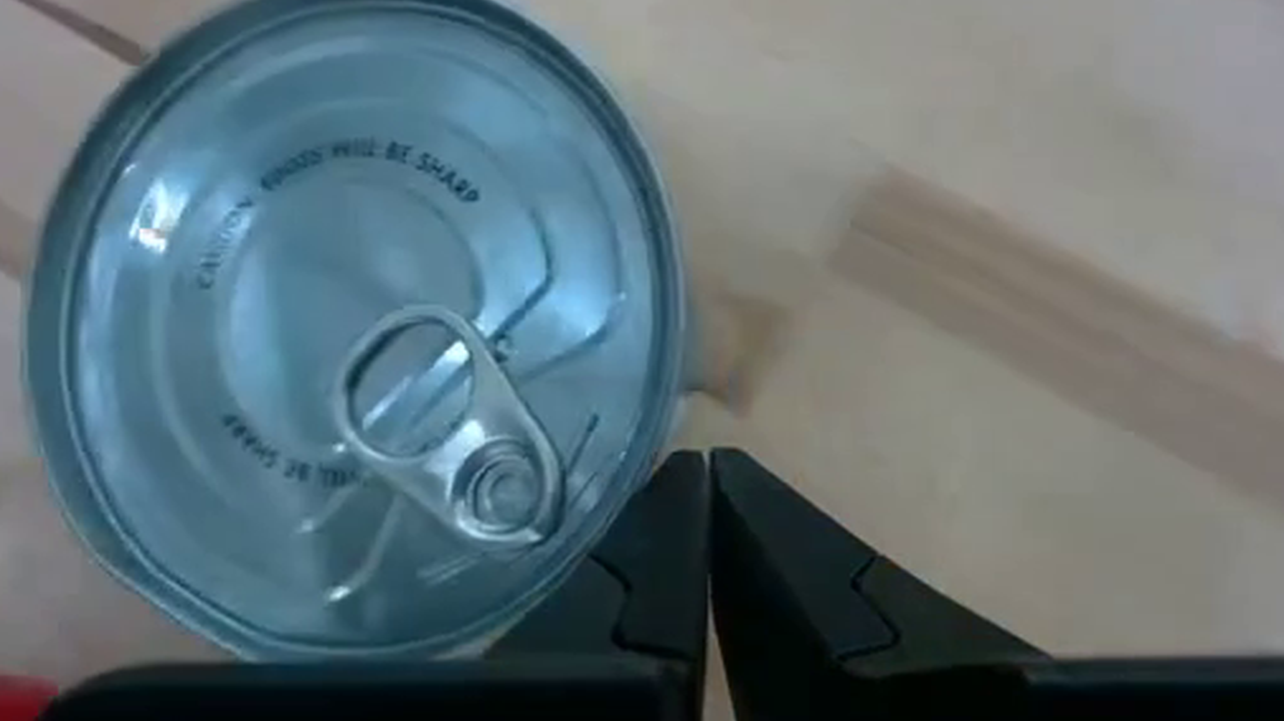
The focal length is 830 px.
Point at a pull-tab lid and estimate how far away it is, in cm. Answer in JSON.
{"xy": [356, 295], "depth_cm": 11.8}
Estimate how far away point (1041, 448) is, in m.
0.118
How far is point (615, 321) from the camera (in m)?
0.117
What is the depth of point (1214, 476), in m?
0.114
